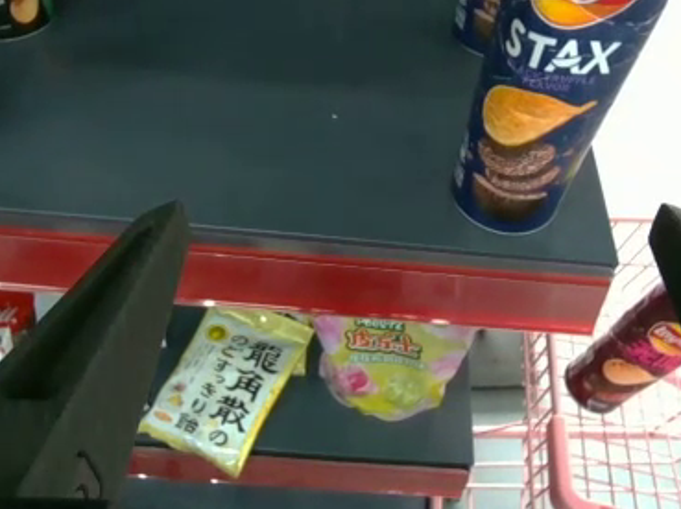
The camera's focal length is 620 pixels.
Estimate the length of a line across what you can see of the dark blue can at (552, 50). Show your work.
Physical size ≈ 6.1 cm
Endpoints: (494, 24), (622, 82)
Size in the image = sqrt((622 - 494)^2 + (82 - 24)^2) = 141 px
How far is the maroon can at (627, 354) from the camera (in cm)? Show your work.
Physical size ≈ 6.1 cm
Endpoints: (609, 331), (650, 383)
Size in the image = sqrt((650 - 609)^2 + (383 - 331)^2) = 66 px
Distance from the camera = focal length * physical size / size in the image = 620 * 6.1 / 66 = 57.3 cm
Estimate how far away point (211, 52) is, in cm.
43.8
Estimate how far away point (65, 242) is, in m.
0.336
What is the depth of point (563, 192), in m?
0.340
